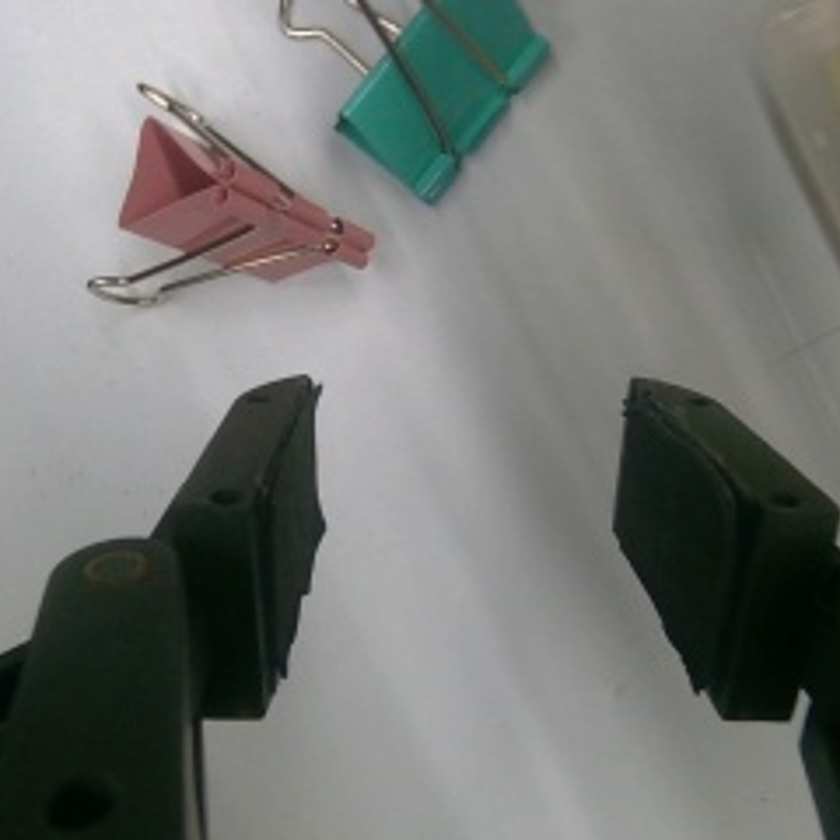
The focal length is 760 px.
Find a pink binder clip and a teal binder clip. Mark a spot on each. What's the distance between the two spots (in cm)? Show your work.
Pink binder clip: at (211, 204), depth ≈ 12.6 cm
Teal binder clip: at (428, 103), depth ≈ 15.1 cm
Difference in the image plane ≈ 4.6 cm
Depth difference = 15.1 − 12.6 = 2.5 cm
Straight-line distance = √(difference in the image plane² + depth difference²) = √(4.6² + 2.5²) = 5.2 cm
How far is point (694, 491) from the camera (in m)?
0.09
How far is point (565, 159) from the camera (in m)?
0.17
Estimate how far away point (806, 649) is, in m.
0.08
